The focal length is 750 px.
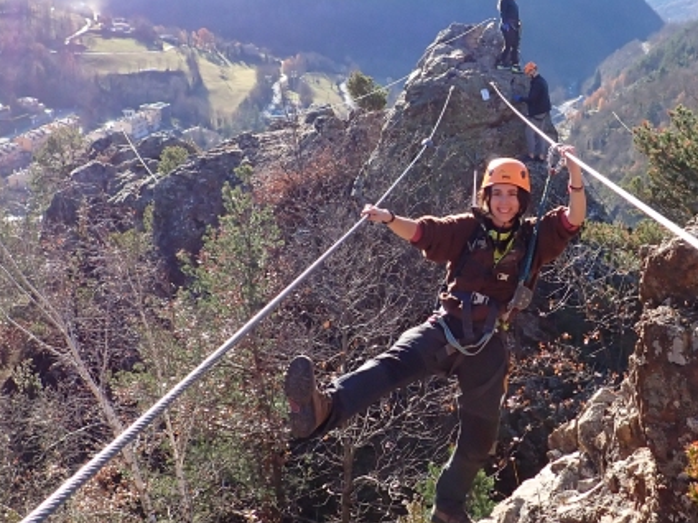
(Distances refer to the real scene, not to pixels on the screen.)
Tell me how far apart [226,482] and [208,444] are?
3.06ft

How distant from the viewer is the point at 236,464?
1034 centimetres

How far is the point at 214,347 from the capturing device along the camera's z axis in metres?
9.63

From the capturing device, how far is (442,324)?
4.01 meters

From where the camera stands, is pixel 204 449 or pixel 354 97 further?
pixel 354 97

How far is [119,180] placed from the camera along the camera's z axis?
2536cm

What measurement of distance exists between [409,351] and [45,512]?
2102 mm

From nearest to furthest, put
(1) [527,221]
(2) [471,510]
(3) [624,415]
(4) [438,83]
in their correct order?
(1) [527,221]
(3) [624,415]
(2) [471,510]
(4) [438,83]

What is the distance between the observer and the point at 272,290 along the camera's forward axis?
34.0 feet

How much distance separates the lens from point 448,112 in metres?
14.4

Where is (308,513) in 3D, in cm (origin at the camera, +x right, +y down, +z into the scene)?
(-57, 383, 1174)

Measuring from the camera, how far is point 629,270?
423 inches

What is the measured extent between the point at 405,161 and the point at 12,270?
6.95m

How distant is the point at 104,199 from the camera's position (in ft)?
76.2

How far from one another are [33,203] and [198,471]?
10.1 metres

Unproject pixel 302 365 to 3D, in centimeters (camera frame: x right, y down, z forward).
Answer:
(-20, 46, 339)

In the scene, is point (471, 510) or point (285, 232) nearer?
point (471, 510)

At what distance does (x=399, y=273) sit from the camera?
40.7 ft

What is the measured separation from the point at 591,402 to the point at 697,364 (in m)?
2.68

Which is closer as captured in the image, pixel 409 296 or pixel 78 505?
pixel 78 505

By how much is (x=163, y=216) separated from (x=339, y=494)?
11650mm

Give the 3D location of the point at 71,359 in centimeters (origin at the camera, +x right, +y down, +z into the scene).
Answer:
(-345, 122, 1001)

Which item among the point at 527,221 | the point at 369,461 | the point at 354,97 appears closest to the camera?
the point at 527,221
